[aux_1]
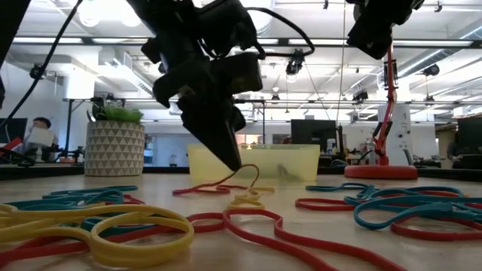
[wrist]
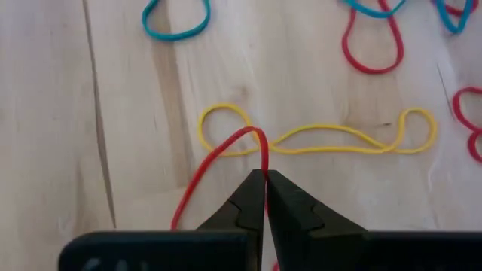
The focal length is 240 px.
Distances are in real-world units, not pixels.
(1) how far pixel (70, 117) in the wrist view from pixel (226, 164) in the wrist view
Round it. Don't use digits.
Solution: Three inches.
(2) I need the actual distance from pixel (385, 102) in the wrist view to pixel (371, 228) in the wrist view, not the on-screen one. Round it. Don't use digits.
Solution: Three inches.
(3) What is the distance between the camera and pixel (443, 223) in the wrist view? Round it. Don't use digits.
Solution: Six inches.
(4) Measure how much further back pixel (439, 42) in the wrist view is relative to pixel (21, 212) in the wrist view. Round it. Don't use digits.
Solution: Two inches.
